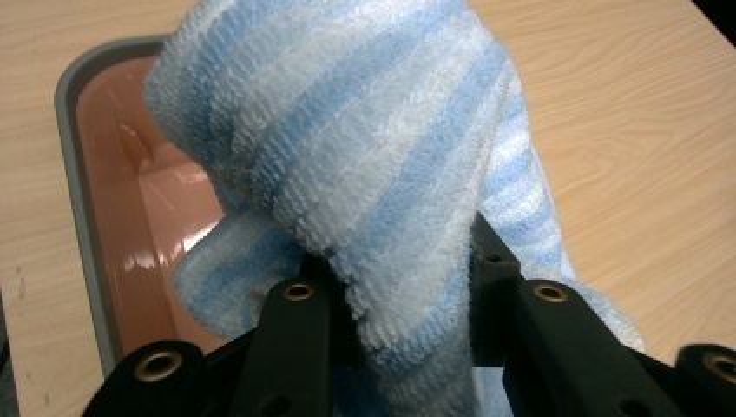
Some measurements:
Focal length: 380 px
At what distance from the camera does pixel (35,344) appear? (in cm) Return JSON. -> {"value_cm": 21.7}
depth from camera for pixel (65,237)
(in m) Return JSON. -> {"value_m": 0.242}
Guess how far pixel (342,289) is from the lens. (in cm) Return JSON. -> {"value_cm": 7.9}
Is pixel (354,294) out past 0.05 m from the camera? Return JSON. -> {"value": true}
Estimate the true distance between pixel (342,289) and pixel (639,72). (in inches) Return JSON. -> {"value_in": 20.4}
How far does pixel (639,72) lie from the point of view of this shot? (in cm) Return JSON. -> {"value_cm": 44.1}
